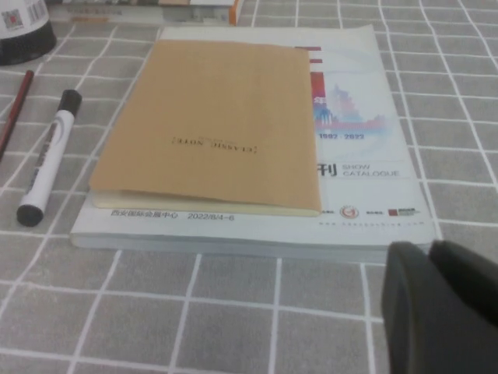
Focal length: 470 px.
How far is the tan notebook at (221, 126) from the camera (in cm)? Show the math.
Physical span: about 13.9 cm
Edge pixels: (117, 123), (312, 130)
Apparent span = sqrt((312 - 117)^2 + (130 - 123)^2) = 195 px
Distance from the camera = focal length * physical span / apparent span = 470 * 13.9 / 195 = 33.5 cm
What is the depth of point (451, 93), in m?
0.40
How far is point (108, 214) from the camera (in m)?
0.28
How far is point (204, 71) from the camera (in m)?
0.39
